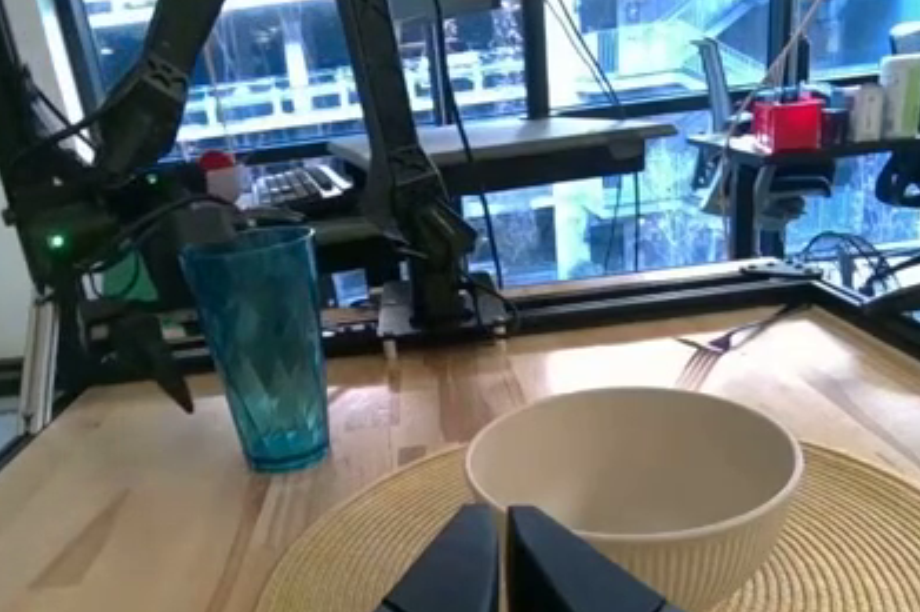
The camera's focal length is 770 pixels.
The distance separating the bowl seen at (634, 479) from the fingertips is 303 mm.
